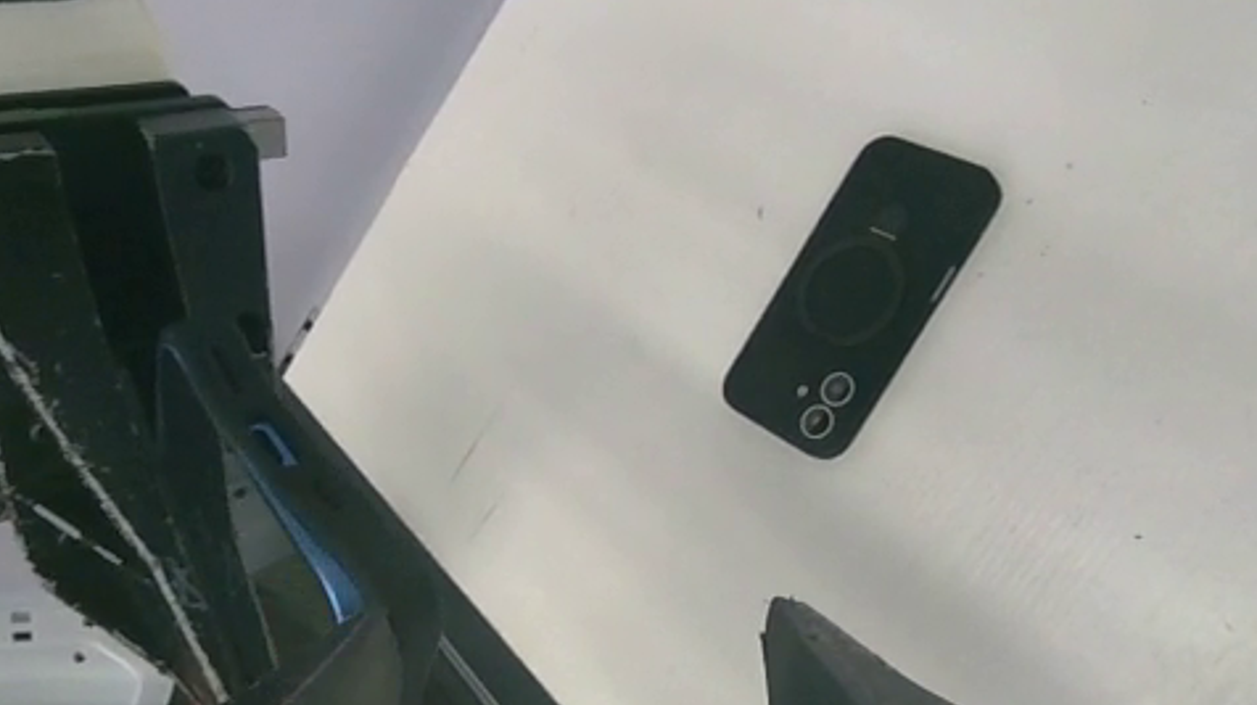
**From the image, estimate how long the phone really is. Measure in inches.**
5.9 in

